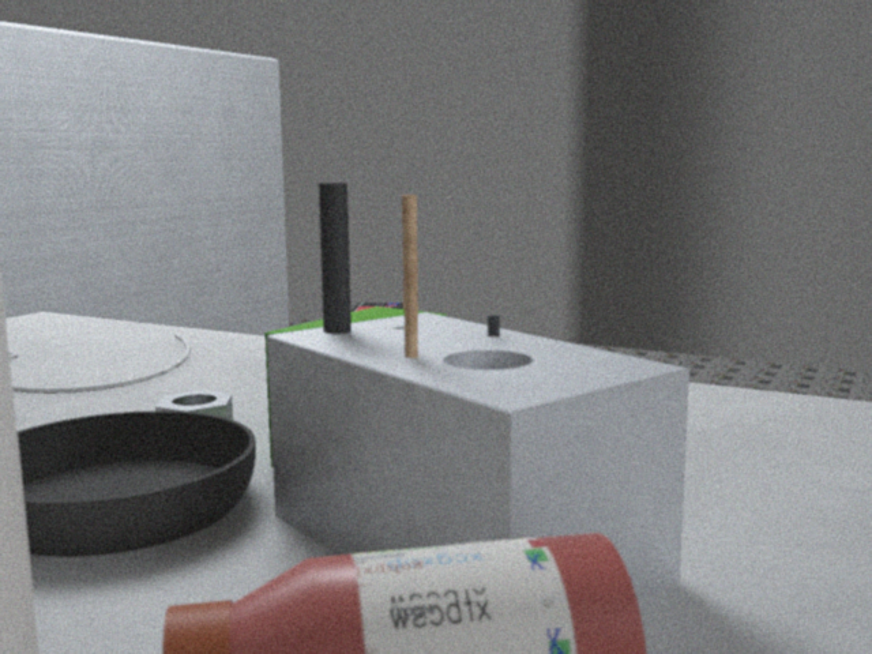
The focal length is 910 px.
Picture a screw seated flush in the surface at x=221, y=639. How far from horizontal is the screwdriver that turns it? roughly 57°
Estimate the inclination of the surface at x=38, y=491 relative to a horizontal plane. roughly 0°
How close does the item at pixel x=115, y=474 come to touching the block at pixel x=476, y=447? roughly 0.4in
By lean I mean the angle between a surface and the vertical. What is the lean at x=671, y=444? roughly 0°
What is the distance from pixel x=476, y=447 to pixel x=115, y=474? roughly 7.8in
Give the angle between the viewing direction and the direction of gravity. roughly 79°
